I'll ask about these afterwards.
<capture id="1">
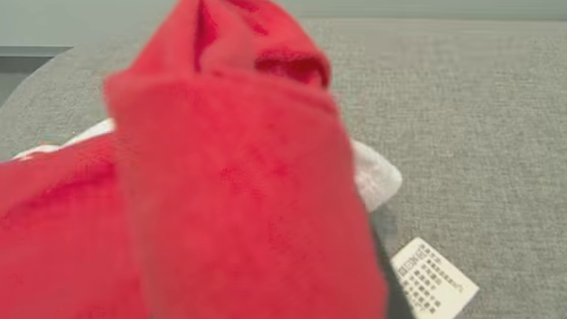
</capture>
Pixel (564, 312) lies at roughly 15.8 centimetres from the camera.
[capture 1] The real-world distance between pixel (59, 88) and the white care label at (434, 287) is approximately 20.5 centimetres.
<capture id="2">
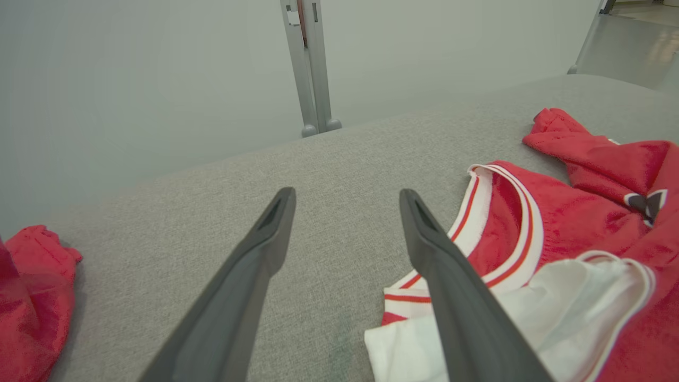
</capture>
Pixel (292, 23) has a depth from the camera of 52.0 centimetres.
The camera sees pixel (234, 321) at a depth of 6.1 centimetres.
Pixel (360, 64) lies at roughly 62.2 centimetres from the camera.
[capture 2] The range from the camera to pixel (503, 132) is 31.8 centimetres.
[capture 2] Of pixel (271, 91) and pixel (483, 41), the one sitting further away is pixel (483, 41).
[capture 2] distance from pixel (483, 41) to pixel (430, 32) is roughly 18.7 centimetres
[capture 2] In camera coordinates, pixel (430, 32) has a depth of 63.5 centimetres.
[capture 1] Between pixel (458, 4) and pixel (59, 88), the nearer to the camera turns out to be pixel (59, 88).
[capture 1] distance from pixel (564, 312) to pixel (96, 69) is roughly 23.6 centimetres
